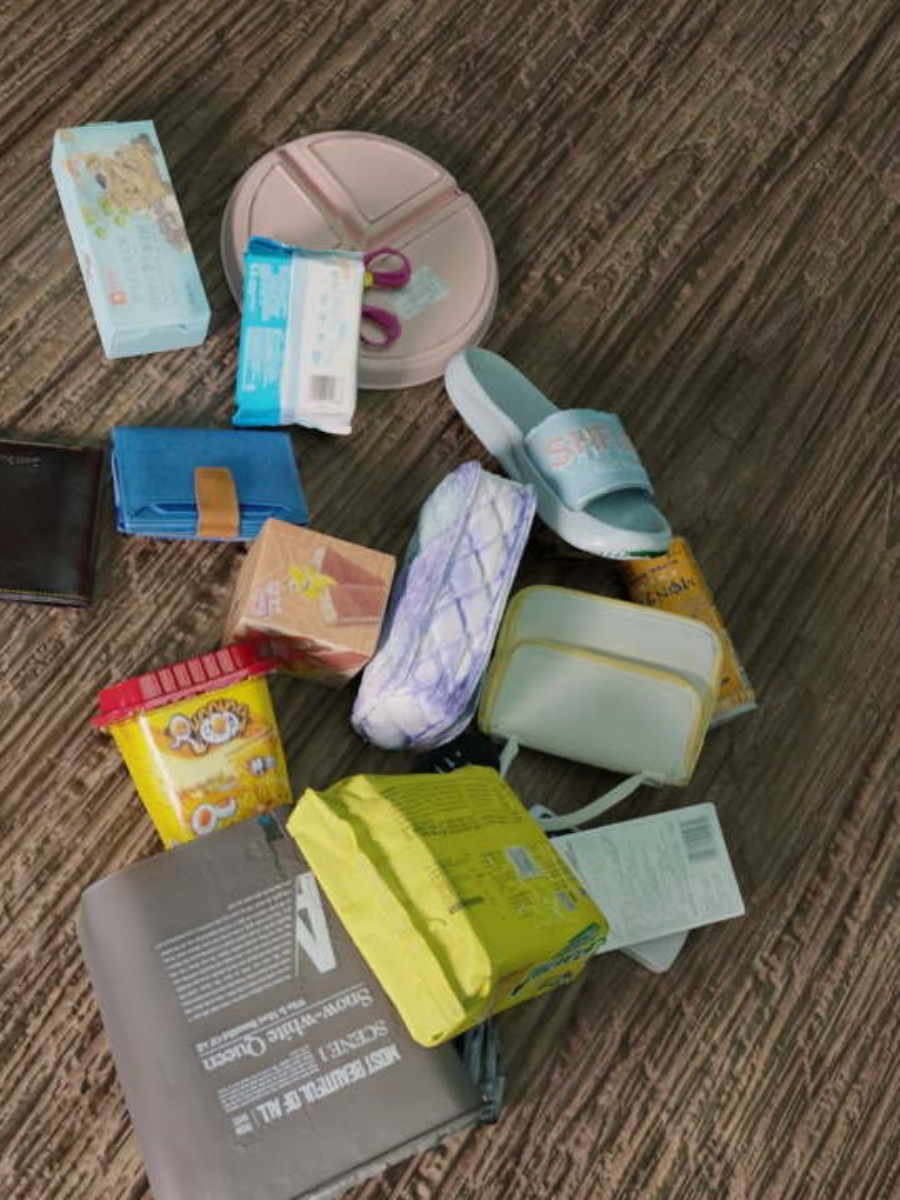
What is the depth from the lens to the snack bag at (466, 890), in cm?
94.5
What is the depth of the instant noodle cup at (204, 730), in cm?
101.4
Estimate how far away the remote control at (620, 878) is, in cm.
110.9
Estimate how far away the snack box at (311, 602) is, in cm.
107.0
